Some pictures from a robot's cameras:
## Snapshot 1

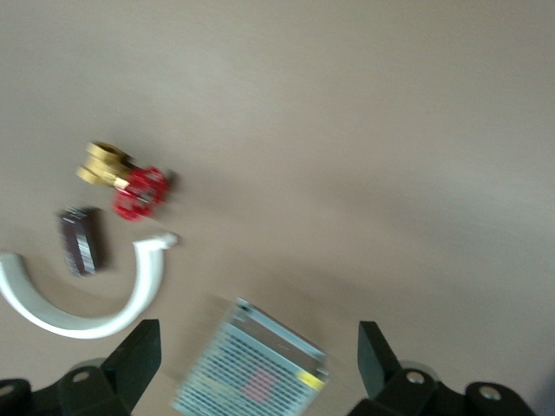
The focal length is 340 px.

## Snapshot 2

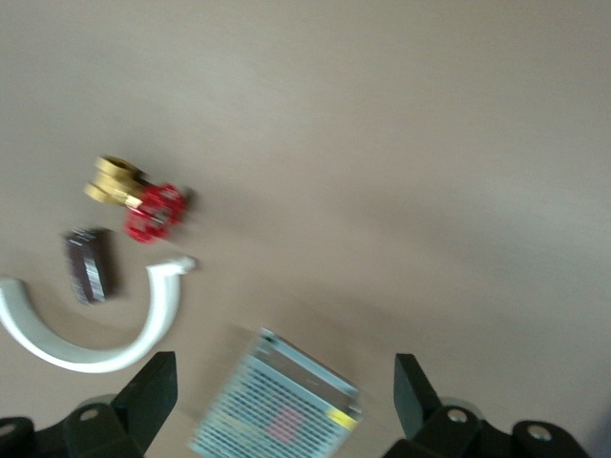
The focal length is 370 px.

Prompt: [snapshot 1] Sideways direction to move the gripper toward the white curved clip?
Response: left

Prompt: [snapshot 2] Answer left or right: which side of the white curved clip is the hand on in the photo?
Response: right

